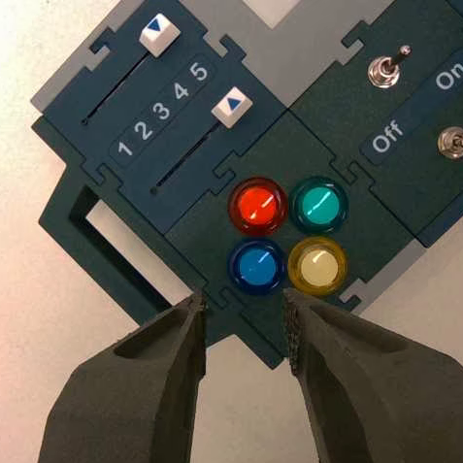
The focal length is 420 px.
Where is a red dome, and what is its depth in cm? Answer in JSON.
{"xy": [257, 205], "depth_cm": 22.6}
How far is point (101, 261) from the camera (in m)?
0.24
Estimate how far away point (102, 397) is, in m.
0.07
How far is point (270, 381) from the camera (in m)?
0.33
